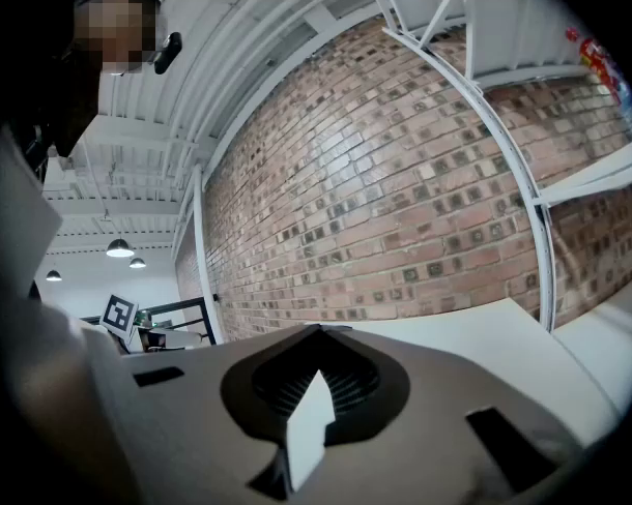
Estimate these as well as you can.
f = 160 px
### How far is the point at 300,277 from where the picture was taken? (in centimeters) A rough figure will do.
Roughly 76 cm.

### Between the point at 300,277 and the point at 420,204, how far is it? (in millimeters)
Just about 595 mm.

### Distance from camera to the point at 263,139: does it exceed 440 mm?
Yes

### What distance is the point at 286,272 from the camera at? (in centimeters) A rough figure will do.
I'd say 83 cm.

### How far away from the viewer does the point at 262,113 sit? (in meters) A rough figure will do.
Somewhere near 0.91 m.

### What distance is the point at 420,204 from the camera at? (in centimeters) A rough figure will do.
I'd estimate 43 cm.

